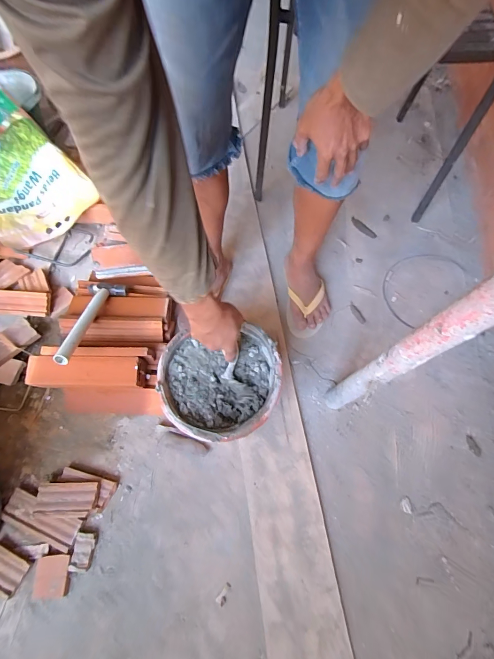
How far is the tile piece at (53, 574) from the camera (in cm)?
63.0
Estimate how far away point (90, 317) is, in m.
0.708
